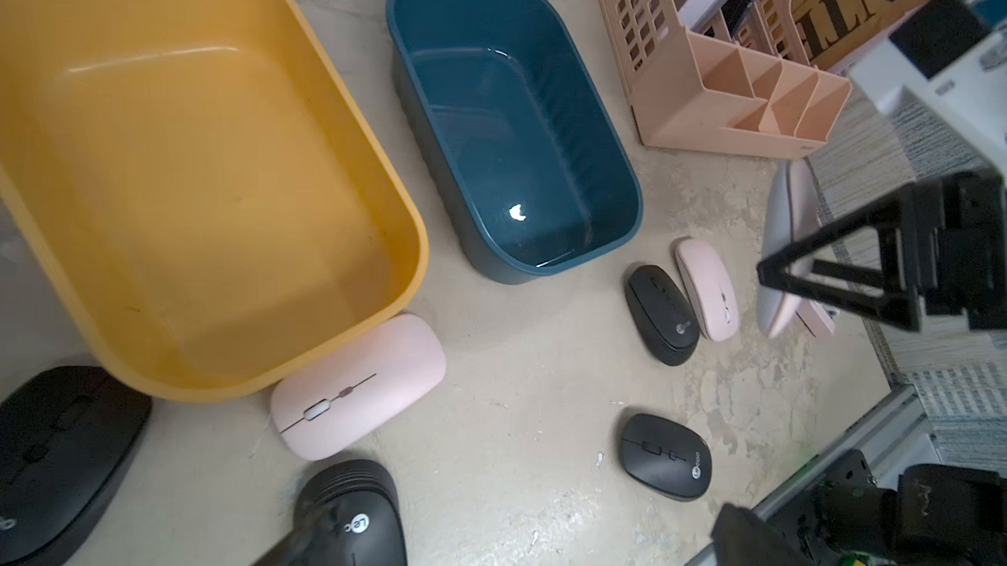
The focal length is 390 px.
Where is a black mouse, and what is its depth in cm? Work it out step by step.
Position in the image: (666, 454)
Edge pixels: (622, 434), (710, 478)
Size in the image = √((710 - 622)² + (478 - 434)²) = 98 px
Actual size ≈ 8.6 cm
Distance from the camera = focal length × actual size / size in the image = 390 × 8.6 / 98 = 34.2 cm
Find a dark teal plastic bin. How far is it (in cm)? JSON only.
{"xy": [522, 151], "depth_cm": 37.7}
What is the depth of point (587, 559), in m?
0.307
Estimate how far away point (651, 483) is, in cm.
32.8
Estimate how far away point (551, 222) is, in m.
0.370
